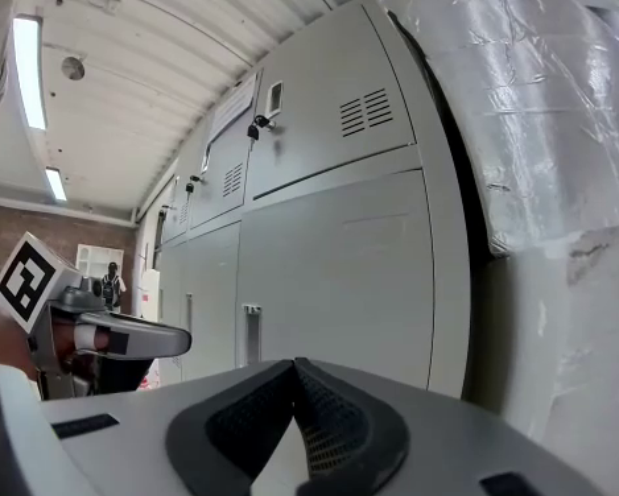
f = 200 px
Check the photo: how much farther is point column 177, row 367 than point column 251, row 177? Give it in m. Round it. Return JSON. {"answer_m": 0.12}
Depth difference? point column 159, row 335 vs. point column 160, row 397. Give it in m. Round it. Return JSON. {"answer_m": 0.09}
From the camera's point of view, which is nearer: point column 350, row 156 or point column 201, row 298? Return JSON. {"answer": "point column 350, row 156"}
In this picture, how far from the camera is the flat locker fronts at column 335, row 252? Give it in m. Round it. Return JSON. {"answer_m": 0.22}
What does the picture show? A gripper's dark fingers point toward a row of grey metal lockers, with another device bearing a black-and-white square marker at the left.
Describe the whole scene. A wide-angle view from a gripper looks up at grey metal lockers with vents, and keys hang from some of the upper doors. Shiny silver wrapping covers something on the right, while a device with a black-and-white marker is on the left. Bright strip lights run along the white ceiling, and a brownish wall is visible in the background.
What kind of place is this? It is an indoor room with a ribbed white ceiling and strip lights.
